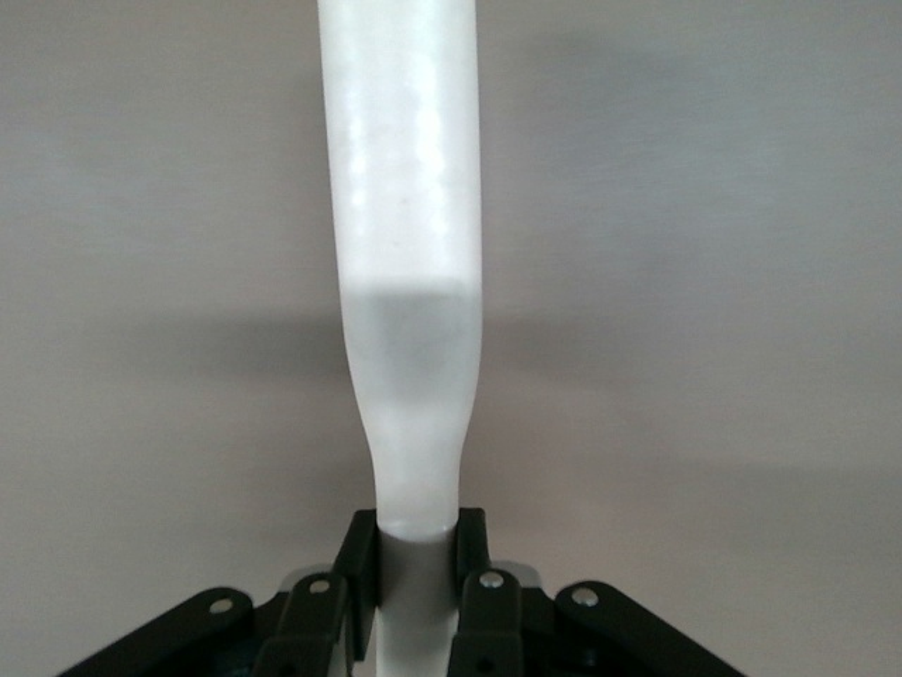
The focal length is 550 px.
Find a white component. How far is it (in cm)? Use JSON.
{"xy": [399, 57], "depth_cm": 12.6}
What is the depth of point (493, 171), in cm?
23.2
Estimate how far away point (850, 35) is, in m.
0.207
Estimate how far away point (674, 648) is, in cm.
9.4
